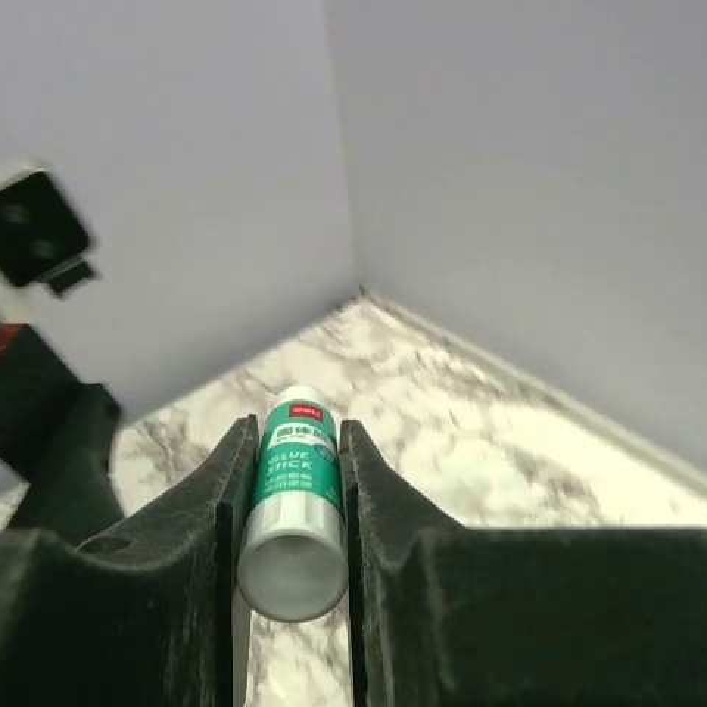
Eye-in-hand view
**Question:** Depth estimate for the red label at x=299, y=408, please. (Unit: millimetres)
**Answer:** The camera is 145 mm from the red label at x=299, y=408.

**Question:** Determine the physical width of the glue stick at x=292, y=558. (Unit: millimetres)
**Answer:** That'd be about 16 mm.

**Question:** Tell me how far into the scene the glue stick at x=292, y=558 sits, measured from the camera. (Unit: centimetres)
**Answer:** Roughly 9.9 cm from the viewpoint.

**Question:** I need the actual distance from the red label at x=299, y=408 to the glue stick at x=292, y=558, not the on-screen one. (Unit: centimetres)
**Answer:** Close to 5.1 cm.

